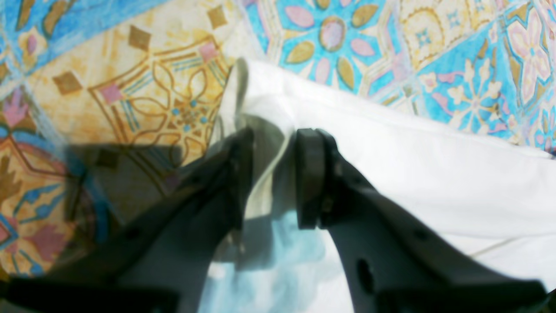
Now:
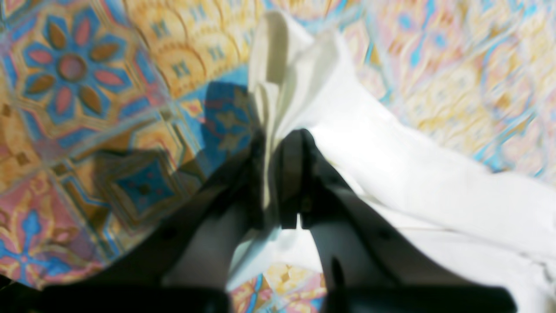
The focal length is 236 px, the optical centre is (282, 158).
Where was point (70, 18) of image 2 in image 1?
out of view
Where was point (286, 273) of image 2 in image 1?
hidden
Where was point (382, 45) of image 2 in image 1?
out of view
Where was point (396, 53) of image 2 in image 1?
out of view
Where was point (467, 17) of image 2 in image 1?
out of view
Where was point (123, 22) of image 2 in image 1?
out of view
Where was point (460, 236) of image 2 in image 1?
[458, 151]
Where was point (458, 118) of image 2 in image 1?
out of view
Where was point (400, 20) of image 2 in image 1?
out of view
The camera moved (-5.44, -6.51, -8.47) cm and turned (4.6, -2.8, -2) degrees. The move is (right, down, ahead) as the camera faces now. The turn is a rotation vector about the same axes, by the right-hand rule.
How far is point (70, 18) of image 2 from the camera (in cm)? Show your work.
In image 1: out of view, so can't triangulate
Depth by eye ~ 15.0 cm
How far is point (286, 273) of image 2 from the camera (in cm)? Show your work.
In image 1: hidden, so can't triangulate
Depth by eye ~ 19.9 cm
